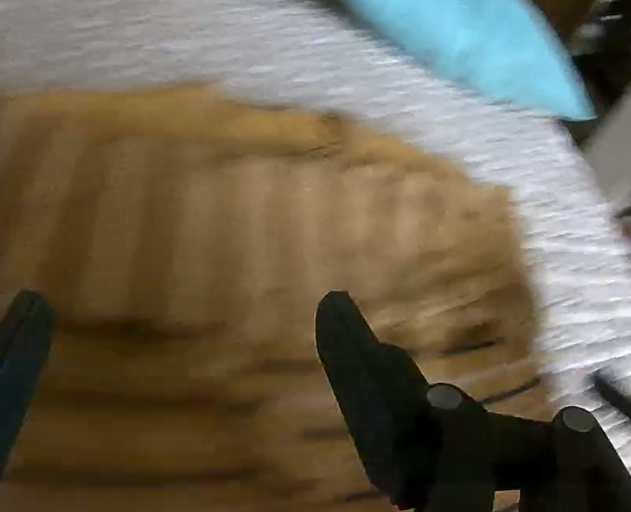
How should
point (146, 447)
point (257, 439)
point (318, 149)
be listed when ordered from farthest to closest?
point (318, 149) → point (257, 439) → point (146, 447)

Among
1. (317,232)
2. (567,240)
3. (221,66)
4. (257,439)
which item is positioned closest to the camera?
(257,439)

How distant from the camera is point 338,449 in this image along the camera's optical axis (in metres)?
0.255

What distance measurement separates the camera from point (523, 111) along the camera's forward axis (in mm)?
698

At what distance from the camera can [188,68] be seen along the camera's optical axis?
398mm

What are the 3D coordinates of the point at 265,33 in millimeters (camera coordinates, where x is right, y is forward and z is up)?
(-47, 491, 239)

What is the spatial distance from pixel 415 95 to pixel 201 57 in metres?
0.262

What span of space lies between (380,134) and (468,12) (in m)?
0.257

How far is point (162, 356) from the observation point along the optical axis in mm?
229

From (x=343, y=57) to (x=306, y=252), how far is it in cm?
31.8

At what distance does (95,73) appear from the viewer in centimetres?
34.0

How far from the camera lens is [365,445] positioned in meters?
0.089

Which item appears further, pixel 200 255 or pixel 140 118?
pixel 140 118

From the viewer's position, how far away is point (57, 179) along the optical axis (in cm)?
25.8

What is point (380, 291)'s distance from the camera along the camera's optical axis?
317mm

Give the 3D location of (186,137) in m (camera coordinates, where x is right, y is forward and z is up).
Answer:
(-0.088, 0.321, 0.081)

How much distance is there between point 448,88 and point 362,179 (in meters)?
0.330

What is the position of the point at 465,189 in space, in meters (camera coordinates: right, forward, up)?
(0.137, 0.425, 0.054)

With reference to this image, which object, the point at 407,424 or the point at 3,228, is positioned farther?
the point at 3,228

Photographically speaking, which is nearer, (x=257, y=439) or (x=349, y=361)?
(x=349, y=361)

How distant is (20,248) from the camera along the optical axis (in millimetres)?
226

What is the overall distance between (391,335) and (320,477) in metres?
0.101

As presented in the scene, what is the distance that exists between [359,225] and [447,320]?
0.091 m
